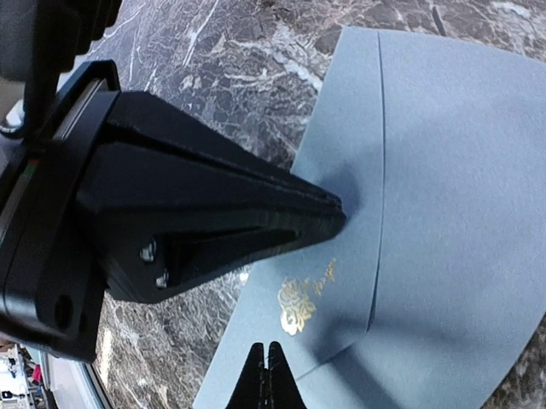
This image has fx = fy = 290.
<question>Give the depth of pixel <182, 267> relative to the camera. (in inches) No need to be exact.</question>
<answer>4</answer>
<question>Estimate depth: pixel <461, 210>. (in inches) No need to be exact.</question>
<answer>3</answer>
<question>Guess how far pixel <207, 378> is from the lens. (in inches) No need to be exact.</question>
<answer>6</answer>
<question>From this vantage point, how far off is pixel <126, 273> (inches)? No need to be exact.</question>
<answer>3</answer>
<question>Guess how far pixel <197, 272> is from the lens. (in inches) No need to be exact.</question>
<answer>4</answer>
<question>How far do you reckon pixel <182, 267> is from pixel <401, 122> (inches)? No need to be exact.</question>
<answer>4</answer>
